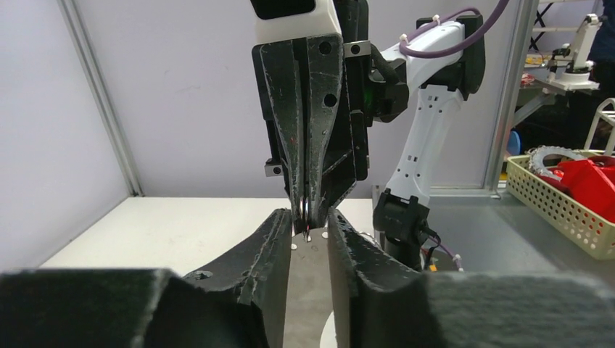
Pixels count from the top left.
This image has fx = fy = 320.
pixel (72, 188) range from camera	750 millimetres
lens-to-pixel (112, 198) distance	867 millimetres
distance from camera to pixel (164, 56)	763 millimetres
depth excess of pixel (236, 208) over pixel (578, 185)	179 millimetres
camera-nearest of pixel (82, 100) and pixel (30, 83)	Pixel (30, 83)
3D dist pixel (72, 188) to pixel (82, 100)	219 millimetres
